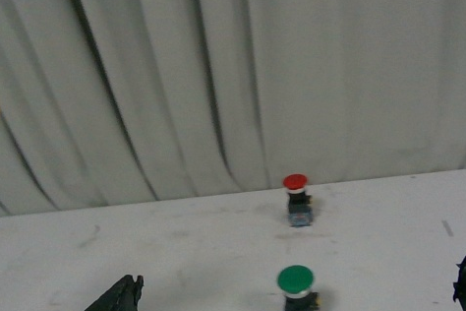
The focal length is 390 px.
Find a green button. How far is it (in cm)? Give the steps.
Location: (294, 278)
Endpoints: (278, 285), (312, 272)
Apparent size = √((312 - 278)² + (285 - 272)²) = 36 px
Actual size ≈ 3.8 cm
Distance from the camera = focal length × actual size / apparent size = 390 × 3.8 / 36 = 41.2 cm
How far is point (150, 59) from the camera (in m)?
0.60
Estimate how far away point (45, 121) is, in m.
0.69
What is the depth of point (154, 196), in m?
0.76
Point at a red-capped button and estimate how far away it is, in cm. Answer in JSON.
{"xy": [294, 181], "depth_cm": 57.4}
